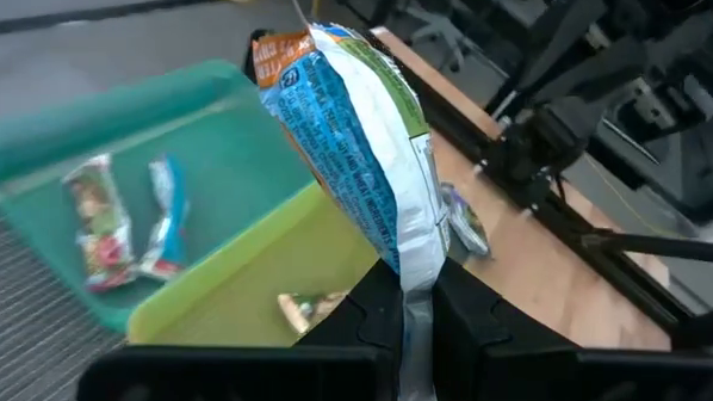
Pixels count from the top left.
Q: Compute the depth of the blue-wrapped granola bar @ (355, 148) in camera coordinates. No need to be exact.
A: About 0.08 m.
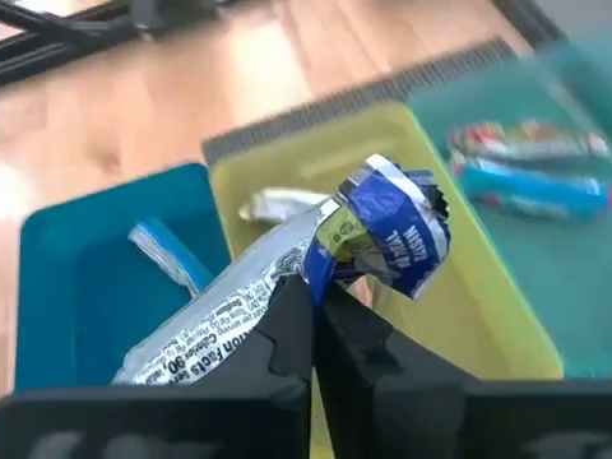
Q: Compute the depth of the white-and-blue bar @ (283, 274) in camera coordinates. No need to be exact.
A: About 0.11 m.
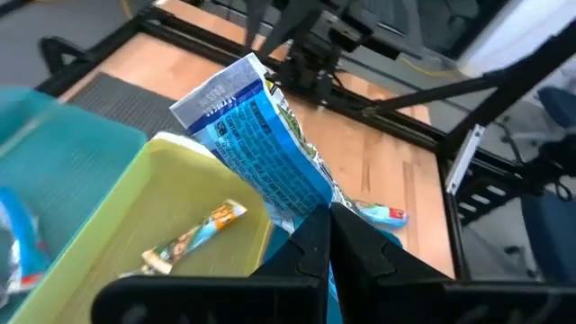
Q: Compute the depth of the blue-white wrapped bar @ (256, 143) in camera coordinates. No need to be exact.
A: About 0.10 m.
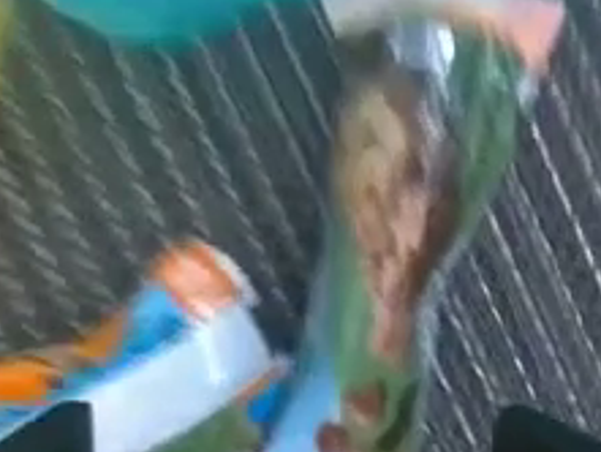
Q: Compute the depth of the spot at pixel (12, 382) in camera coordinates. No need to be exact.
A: About 0.15 m.
